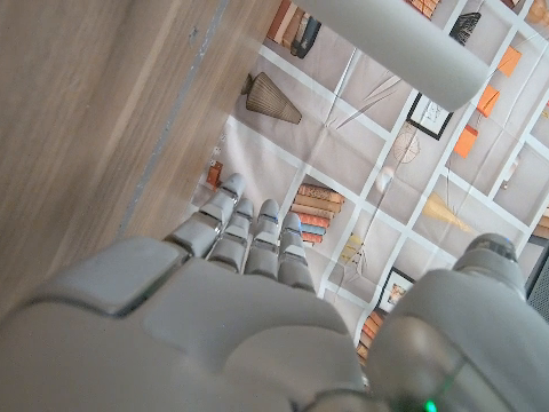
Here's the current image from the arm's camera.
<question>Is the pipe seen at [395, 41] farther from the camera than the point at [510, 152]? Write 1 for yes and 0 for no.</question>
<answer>0</answer>
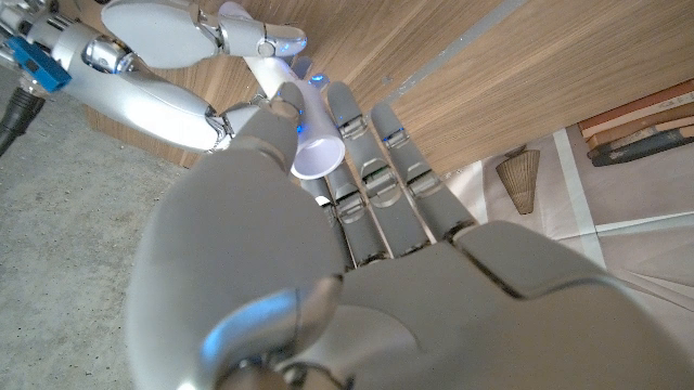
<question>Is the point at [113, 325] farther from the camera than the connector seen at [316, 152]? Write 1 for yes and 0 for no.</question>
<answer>1</answer>
